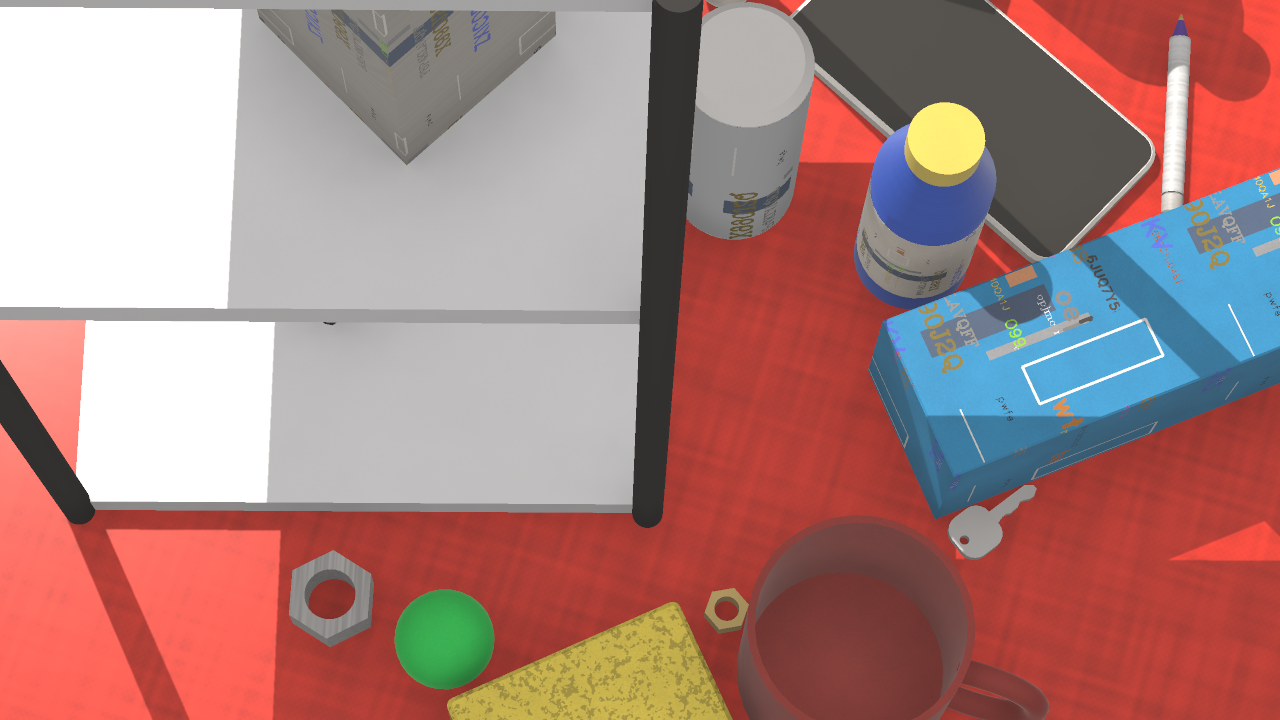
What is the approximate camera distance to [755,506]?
1.20 metres

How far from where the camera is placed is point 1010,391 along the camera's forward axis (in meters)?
1.14

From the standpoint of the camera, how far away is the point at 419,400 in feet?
3.92

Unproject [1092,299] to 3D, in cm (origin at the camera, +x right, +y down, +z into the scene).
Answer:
(18.2, -2.4, 115.3)

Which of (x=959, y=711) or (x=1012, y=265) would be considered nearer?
(x=959, y=711)

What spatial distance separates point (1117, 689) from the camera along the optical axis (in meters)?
1.17

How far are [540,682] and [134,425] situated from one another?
0.673 ft

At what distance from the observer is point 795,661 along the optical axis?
1.17 metres

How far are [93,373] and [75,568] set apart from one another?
0.08 m

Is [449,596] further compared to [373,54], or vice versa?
[449,596]

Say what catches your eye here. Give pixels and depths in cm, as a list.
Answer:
- can (748,119): 110.6 cm
- ball (444,639): 113.6 cm

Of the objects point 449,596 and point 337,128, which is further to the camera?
point 449,596

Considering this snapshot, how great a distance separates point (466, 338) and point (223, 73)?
0.847ft

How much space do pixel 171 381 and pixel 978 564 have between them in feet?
1.13

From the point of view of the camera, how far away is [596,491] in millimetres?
1182

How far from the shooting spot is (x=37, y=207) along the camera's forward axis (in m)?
0.95

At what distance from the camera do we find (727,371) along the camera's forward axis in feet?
3.98

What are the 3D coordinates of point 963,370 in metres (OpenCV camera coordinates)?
(0.129, 0.004, 1.144)
